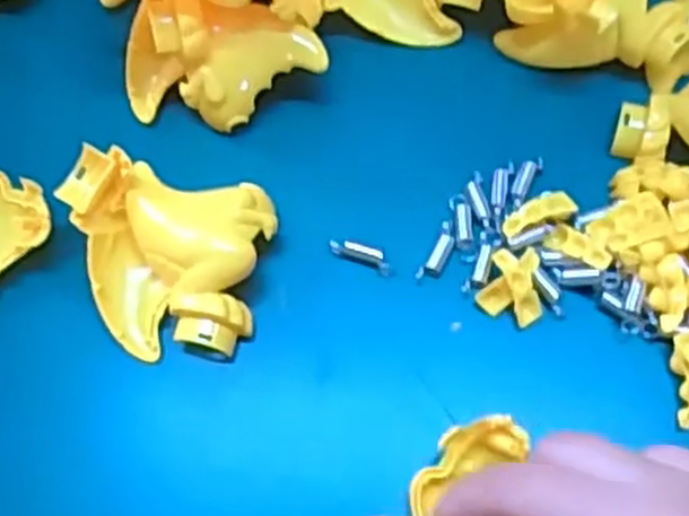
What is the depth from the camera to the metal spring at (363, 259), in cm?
35.2
